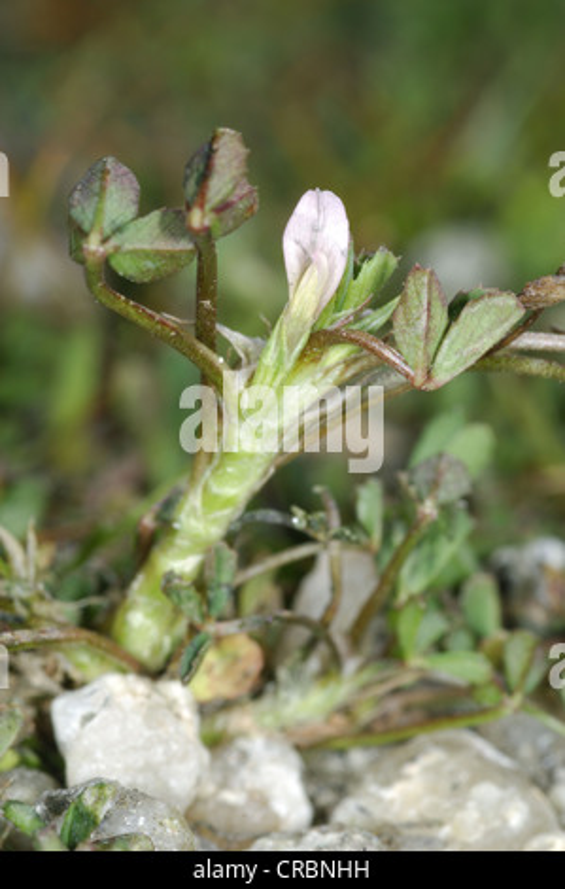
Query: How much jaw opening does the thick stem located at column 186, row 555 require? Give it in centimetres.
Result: Somewhere near 0.2 cm.
